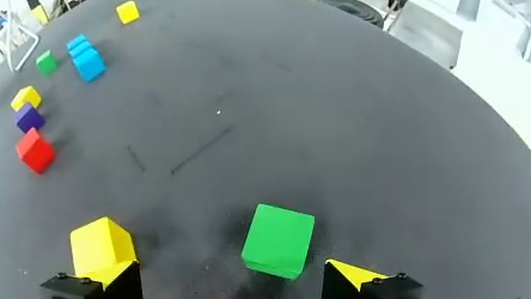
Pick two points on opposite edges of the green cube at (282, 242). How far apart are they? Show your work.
Physical size ≈ 2.9 cm
Endpoints: (248, 234), (308, 249)
Size in pixels = sqrt((308 - 248)^2 + (249 - 234)^2) = 62 px
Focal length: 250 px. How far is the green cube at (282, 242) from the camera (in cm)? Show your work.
Distance = focal length * physical size / size in pixels = 250 * 2.9 / 62 = 11.7 cm
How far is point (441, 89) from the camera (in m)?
0.198
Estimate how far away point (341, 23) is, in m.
0.270
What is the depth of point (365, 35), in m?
0.252
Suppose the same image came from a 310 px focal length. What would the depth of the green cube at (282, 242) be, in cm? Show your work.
Distance = focal length * physical size / size in pixels = 310 * 2.9 / 62 = 14.5 cm
